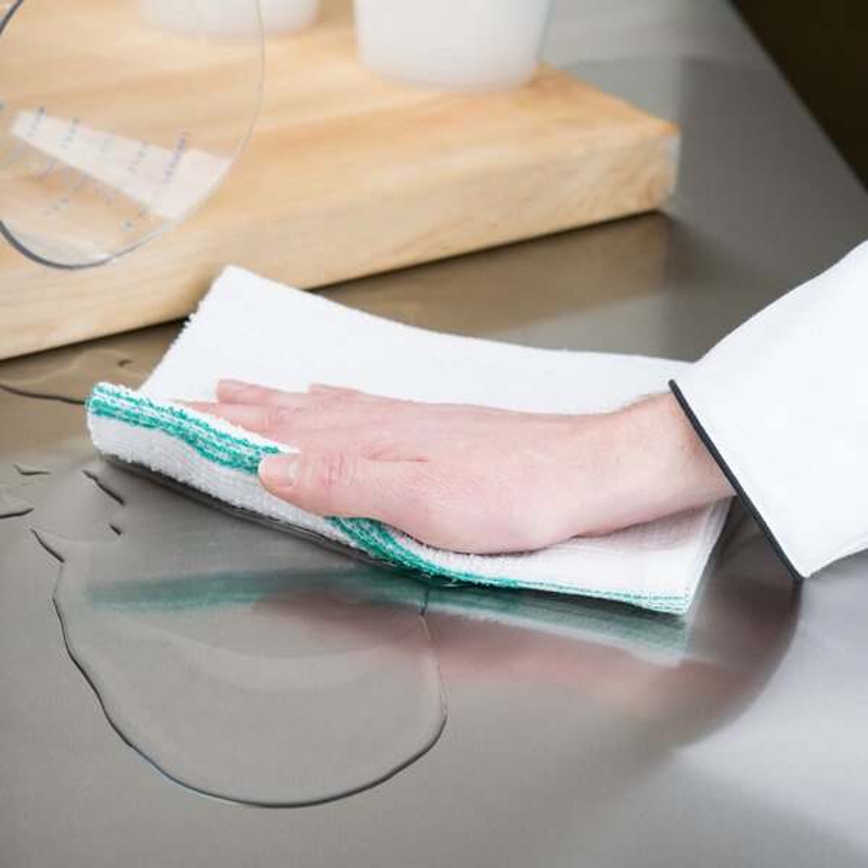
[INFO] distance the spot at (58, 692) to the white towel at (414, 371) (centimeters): 22.4
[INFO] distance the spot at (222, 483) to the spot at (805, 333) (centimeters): 21.3
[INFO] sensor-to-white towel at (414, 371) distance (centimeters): 72.1
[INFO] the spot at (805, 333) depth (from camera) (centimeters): 60.4
